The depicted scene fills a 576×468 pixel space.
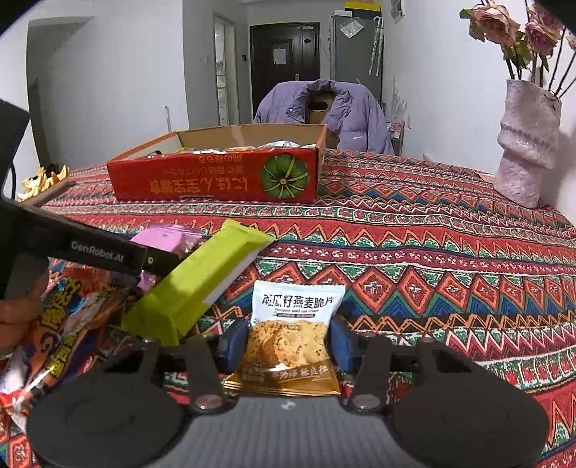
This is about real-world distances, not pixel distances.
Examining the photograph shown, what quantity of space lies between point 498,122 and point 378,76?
2304 millimetres

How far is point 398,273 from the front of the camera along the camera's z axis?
21.4cm

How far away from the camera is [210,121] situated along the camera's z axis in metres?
2.93

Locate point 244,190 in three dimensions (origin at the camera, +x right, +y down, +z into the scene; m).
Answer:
(-0.057, -0.087, 0.328)

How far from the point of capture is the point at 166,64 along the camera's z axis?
200.4 centimetres

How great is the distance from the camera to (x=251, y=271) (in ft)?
0.73

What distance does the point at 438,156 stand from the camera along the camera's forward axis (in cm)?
105.8

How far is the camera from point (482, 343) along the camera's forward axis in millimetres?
149

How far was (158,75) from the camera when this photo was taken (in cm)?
208.2

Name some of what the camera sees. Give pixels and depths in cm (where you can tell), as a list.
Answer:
- pink vase [526, 144]
- purple jacket [338, 112]: 98.7 cm

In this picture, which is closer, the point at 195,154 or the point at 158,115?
the point at 195,154

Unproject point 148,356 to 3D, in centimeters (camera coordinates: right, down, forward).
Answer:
(-4.6, 3.1, 7.5)

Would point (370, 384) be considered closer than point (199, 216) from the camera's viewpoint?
Yes

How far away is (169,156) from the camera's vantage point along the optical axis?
0.31 m

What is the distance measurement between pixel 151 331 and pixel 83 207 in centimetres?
37.6

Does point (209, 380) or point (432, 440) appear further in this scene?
point (209, 380)

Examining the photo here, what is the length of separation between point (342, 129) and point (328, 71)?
3.76 m

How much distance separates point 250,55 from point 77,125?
3.01 m
